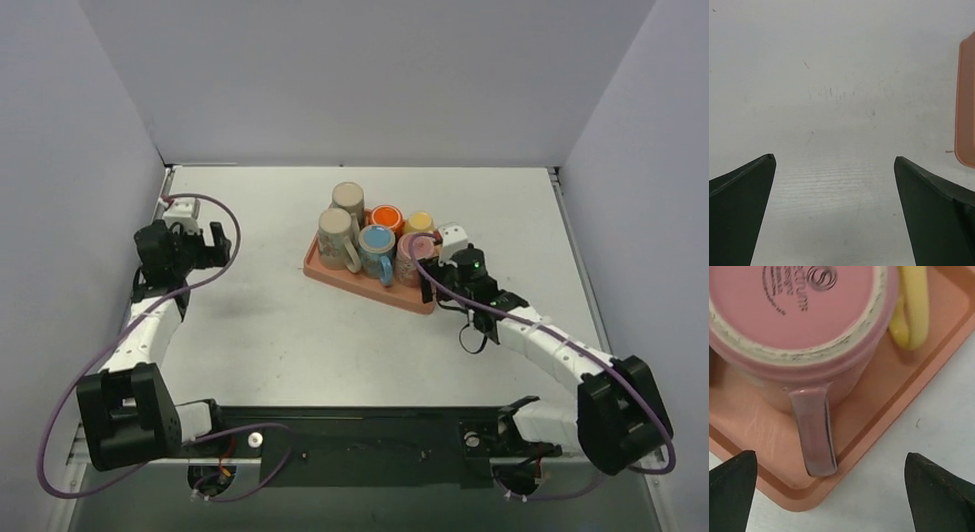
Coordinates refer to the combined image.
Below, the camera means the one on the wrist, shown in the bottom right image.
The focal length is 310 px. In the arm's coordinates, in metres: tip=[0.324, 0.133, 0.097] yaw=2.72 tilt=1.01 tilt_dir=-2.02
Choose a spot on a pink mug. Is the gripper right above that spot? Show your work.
Pink mug: pixel (791, 293)
Where the gripper would land: (829, 459)
Gap right in the image ≈ -0.017 m
Gap up in the image ≈ 0.062 m
Image right, in the arm's axes = (cos(yaw), sin(yaw)) = (cos(2.72), sin(2.72)) = (-0.912, 0.409)
Image up, in the arm's axes = (-sin(yaw), cos(yaw)) = (-0.409, -0.912)
Move = gap right * image right + gap up * image up = -0.017 * (-0.912, 0.409) + 0.062 * (-0.409, -0.912) = (-0.010, -0.063) m
Target = tip + move = (0.324, 0.133) + (-0.010, -0.063) = (0.314, 0.070) m
Distance to move = sqrt((-0.010)^2 + (-0.063)^2) = 0.064 m
Lined up (within 0.02 m)? 0.064 >= 0.02, so no
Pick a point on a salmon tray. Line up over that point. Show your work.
Salmon tray: pixel (934, 334)
Where the gripper would land: (829, 459)
Gap right in the image ≈ 0.082 m
Gap up in the image ≈ 0.097 m
Image right, in the arm's axes = (cos(yaw), sin(yaw)) = (cos(2.72), sin(2.72)) = (-0.912, 0.409)
Image up, in the arm's axes = (-sin(yaw), cos(yaw)) = (-0.409, -0.912)
Move = gap right * image right + gap up * image up = 0.082 * (-0.912, 0.409) + 0.097 * (-0.409, -0.912) = (-0.114, -0.055) m
Target = tip + move = (0.324, 0.133) + (-0.114, -0.055) = (0.210, 0.078) m
Distance to move = sqrt((-0.114)^2 + (-0.055)^2) = 0.127 m
Already lined up (within 0.02 m)? 0.127 >= 0.02, so no
